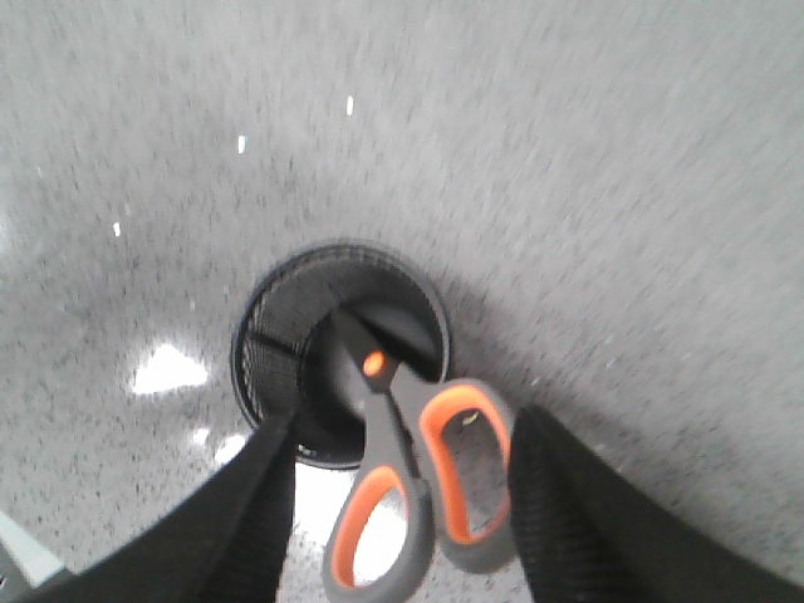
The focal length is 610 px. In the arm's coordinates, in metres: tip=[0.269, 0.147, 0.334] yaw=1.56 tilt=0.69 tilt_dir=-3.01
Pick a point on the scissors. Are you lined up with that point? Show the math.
Scissors: pixel (406, 405)
Where the gripper would land if lowered straight down: (439, 468)
Error right in the picture: about -0.013 m
Error up in the picture: about 0.024 m
Picture right, in the arm's axes = (cos(yaw), sin(yaw)) = (cos(1.56), sin(1.56)) = (0.011, 1.000)
Picture up, in the arm's axes = (-sin(yaw), cos(yaw)) = (-1.000, 0.011)
Move = error right * picture right + error up * picture up = -0.013 * (0.011, 1.000) + 0.024 * (-1.000, 0.011) = (-0.024, -0.013) m
Target = tip + move = (0.269, 0.147) + (-0.024, -0.013) = (0.245, 0.134) m
Distance to move = sqrt((-0.024)^2 + (-0.013)^2) = 0.027 m
Lined up (within 0.02 m)? 0.027 >= 0.02, so no
